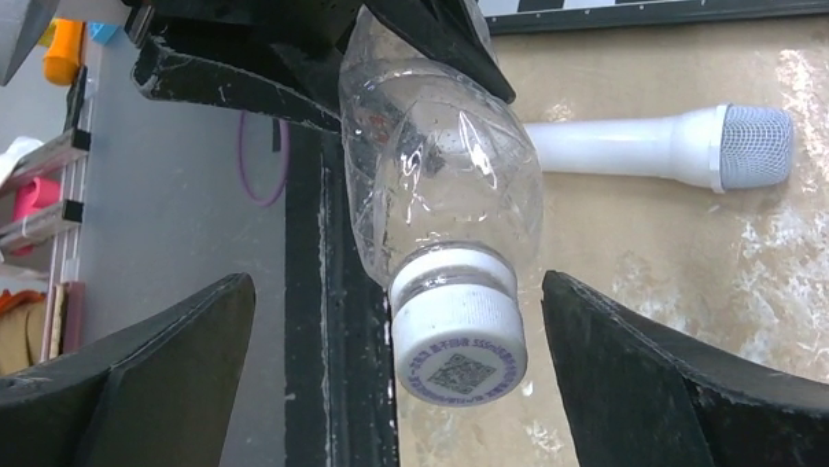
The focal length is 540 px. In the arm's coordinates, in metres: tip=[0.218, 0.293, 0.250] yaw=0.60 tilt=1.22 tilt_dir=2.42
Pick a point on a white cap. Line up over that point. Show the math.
White cap: at (459, 334)
Going straight down, the gripper lands at: (395, 284)
Gap right in the image ≈ 0.032 m
Gap up in the image ≈ -0.015 m
Image right, in the arm's axes = (cos(yaw), sin(yaw)) = (cos(0.60), sin(0.60)) = (0.825, 0.565)
Image up, in the arm's axes = (-sin(yaw), cos(yaw)) = (-0.565, 0.825)
Move = gap right * image right + gap up * image up = 0.032 * (0.825, 0.565) + (-0.015) * (-0.565, 0.825) = (0.035, 0.006) m
Target = tip + move = (0.218, 0.293) + (0.035, 0.006) = (0.253, 0.299) m
Distance to move = sqrt(0.035^2 + 0.006^2) = 0.036 m
Lined up before moving (within 0.02 m)? 0.036 >= 0.02, so no
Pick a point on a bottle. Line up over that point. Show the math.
Bottle: at (439, 157)
Going straight down, the gripper lands at: (395, 284)
Gap right in the image ≈ 0.019 m
Gap up in the image ≈ 0.032 m
Image right, in the arm's axes = (cos(yaw), sin(yaw)) = (cos(0.60), sin(0.60)) = (0.825, 0.565)
Image up, in the arm's axes = (-sin(yaw), cos(yaw)) = (-0.565, 0.825)
Move = gap right * image right + gap up * image up = 0.019 * (0.825, 0.565) + 0.032 * (-0.565, 0.825) = (-0.002, 0.037) m
Target = tip + move = (0.218, 0.293) + (-0.002, 0.037) = (0.216, 0.330) m
Distance to move = sqrt((-0.002)^2 + 0.037^2) = 0.037 m
Lined up before moving (within 0.02 m)? 0.037 >= 0.02, so no
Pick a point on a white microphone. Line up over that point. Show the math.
White microphone: at (724, 149)
Going straight down, the gripper lands at: (395, 284)
Gap right in the image ≈ 0.079 m
Gap up in the image ≈ 0.088 m
Image right, in the arm's axes = (cos(yaw), sin(yaw)) = (cos(0.60), sin(0.60)) = (0.825, 0.565)
Image up, in the arm's axes = (-sin(yaw), cos(yaw)) = (-0.565, 0.825)
Move = gap right * image right + gap up * image up = 0.079 * (0.825, 0.565) + 0.088 * (-0.565, 0.825) = (0.015, 0.117) m
Target = tip + move = (0.218, 0.293) + (0.015, 0.117) = (0.233, 0.410) m
Distance to move = sqrt(0.015^2 + 0.117^2) = 0.118 m
Lined up before moving (within 0.02 m)? 0.118 >= 0.02, so no
